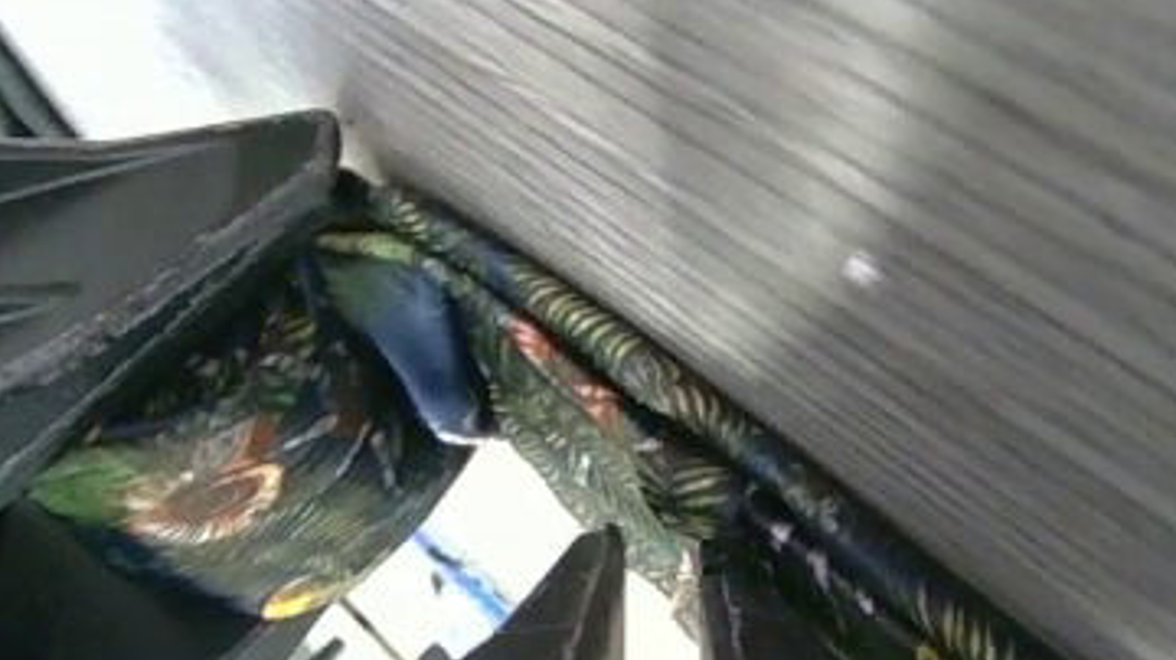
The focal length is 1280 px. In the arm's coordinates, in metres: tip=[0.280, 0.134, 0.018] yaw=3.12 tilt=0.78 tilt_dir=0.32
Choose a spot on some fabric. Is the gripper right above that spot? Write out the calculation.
Fabric: at (498, 354)
Going straight down, the gripper lands at: (664, 557)
Gap right in the picture ≈ -0.031 m
Gap up in the picture ≈ 0.005 m
Picture right, in the arm's axes = (cos(yaw), sin(yaw)) = (cos(3.12), sin(3.12)) = (-1.000, 0.022)
Picture up, in the arm's axes = (-sin(yaw), cos(yaw)) = (-0.022, -1.000)
Move = gap right × picture right + gap up × picture up = -0.031 × (-1.000, 0.022) + 0.005 × (-0.022, -1.000) = (0.031, -0.006) m
Target = tip + move = (0.280, 0.134) + (0.031, -0.006) = (0.311, 0.128) m
Length of the move = √(0.031² + (-0.006)²) = 0.032 m
Lined up (within 0.02 m)? 0.032 ≥ 0.02, so no
